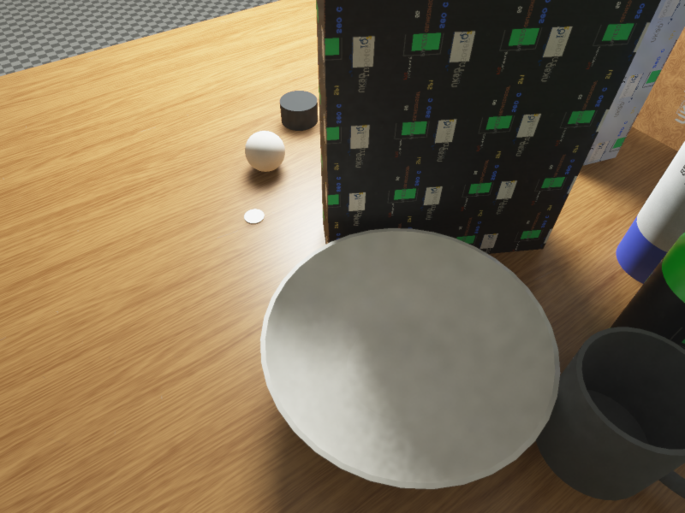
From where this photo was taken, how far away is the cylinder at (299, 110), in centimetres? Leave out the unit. 53.2
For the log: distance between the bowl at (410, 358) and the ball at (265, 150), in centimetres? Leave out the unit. 24.3
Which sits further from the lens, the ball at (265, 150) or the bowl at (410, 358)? ball
